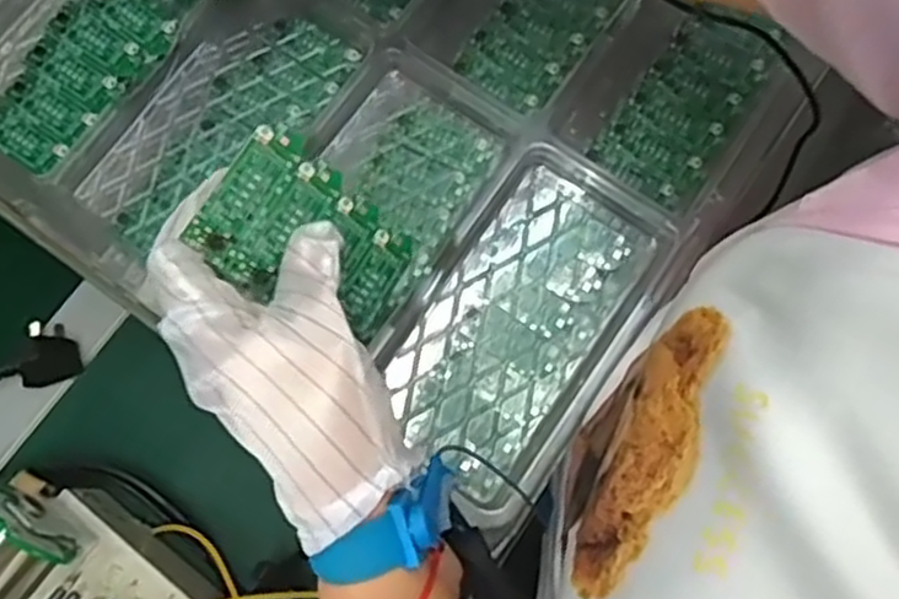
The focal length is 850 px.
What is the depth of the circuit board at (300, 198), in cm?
34.1
